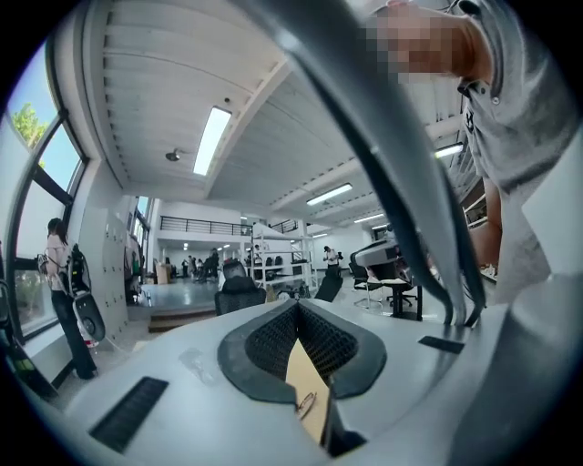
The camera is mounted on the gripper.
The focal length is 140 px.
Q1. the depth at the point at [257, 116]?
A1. Estimated at 1331 mm.

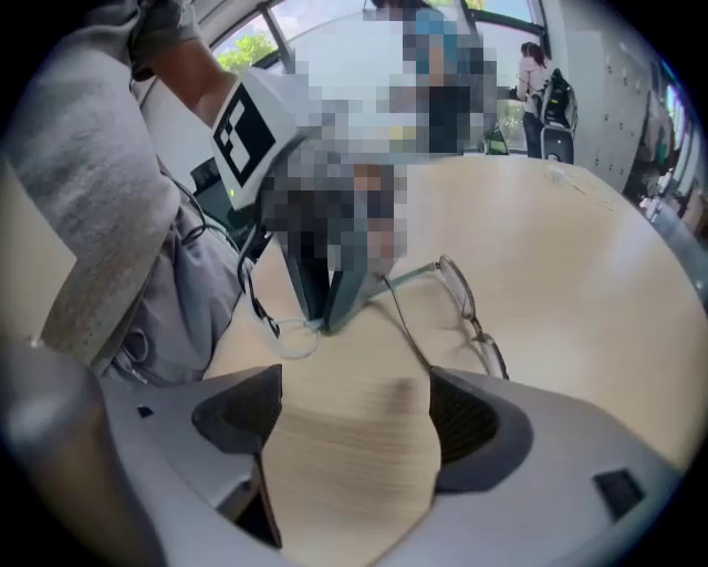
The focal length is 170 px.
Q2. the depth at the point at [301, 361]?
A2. Estimated at 153 mm.

